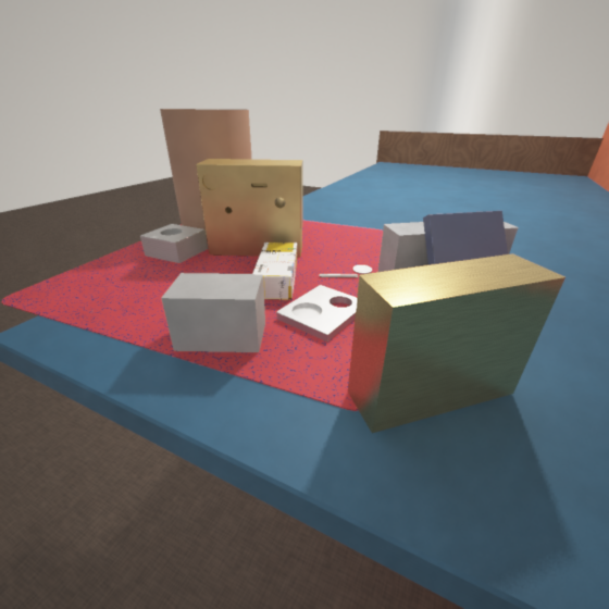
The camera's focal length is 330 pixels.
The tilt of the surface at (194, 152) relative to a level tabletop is 90°.
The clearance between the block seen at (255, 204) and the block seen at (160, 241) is 0.009 m.
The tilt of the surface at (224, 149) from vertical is 0°.
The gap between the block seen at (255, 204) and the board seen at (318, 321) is 0.105 m.
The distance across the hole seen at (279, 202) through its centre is 0.014 m.
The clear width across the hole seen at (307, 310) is 0.031 m.
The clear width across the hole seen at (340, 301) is 0.025 m.
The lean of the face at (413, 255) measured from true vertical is 0°.
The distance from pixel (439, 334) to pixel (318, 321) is 0.141 m.
